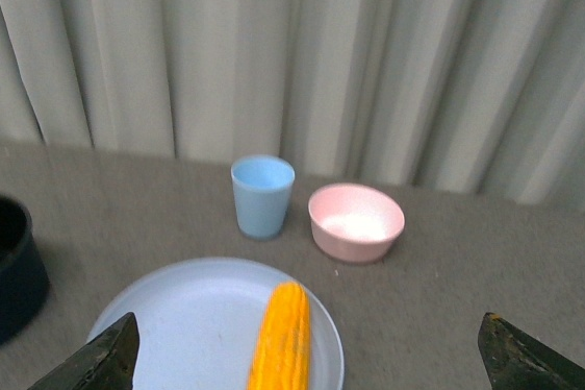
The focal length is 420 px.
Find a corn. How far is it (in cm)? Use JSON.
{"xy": [277, 366], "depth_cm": 33.0}
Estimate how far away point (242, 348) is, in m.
0.398
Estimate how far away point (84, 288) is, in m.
0.458
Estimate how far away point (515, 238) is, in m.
0.575
